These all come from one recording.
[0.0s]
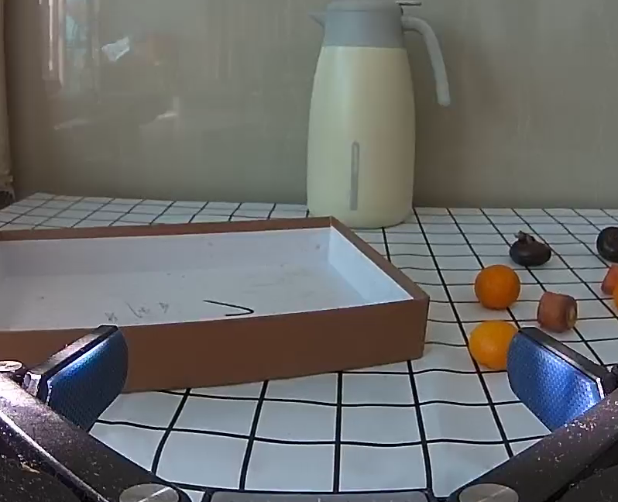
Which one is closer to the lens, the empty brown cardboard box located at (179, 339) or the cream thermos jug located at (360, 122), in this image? The empty brown cardboard box.
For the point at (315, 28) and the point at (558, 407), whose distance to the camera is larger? It's the point at (315, 28).
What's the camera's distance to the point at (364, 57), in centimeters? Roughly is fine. Somewhere near 65 centimetres.
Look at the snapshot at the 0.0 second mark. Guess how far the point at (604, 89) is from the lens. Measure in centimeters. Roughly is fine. Close to 76 centimetres.
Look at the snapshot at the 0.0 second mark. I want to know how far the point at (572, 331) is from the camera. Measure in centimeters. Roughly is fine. It's 43 centimetres away.
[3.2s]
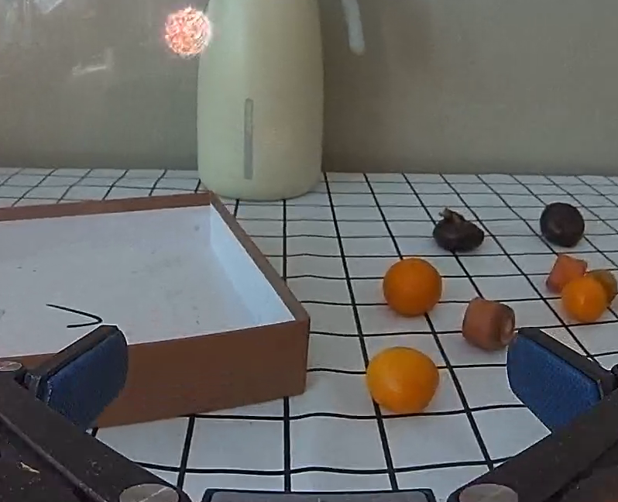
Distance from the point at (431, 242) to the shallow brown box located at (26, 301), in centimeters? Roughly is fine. I get 33 centimetres.
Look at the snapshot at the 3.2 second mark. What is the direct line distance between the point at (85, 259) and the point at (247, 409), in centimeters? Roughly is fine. The distance is about 21 centimetres.
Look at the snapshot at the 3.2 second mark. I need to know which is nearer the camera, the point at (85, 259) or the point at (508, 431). I'd say the point at (508, 431).
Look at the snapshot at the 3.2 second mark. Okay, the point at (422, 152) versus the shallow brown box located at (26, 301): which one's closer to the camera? The nearer one is the shallow brown box located at (26, 301).
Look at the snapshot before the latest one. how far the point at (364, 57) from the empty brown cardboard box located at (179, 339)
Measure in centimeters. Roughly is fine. Best guess: 43 centimetres.
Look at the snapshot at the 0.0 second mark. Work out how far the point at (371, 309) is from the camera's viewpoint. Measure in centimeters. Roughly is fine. 38 centimetres or so.
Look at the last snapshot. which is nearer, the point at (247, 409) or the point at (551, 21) It's the point at (247, 409).
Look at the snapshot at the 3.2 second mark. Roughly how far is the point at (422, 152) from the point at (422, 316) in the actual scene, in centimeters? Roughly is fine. My estimate is 38 centimetres.
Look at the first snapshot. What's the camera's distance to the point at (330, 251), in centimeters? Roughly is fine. Roughly 58 centimetres.
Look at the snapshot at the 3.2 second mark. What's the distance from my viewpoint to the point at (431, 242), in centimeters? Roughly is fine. 50 centimetres or so.
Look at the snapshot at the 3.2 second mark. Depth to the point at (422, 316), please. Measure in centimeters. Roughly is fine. About 39 centimetres.
